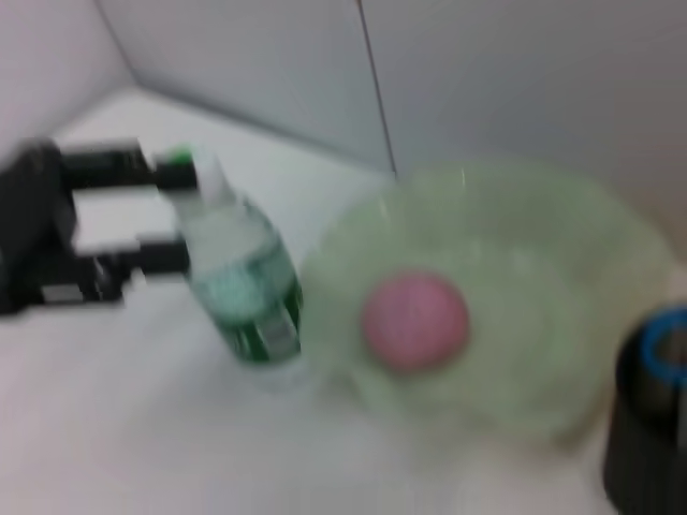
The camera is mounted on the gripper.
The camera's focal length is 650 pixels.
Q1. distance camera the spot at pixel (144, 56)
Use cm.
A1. It's 70.5 centimetres away.

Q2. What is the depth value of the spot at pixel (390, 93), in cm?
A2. I'd say 48.4 centimetres.

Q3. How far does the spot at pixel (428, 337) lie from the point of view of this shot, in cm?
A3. I'd say 38.5 centimetres.

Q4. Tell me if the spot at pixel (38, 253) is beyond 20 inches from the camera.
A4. no

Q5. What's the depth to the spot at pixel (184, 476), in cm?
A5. Around 39.7 centimetres.

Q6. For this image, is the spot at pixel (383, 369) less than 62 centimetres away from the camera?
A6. yes

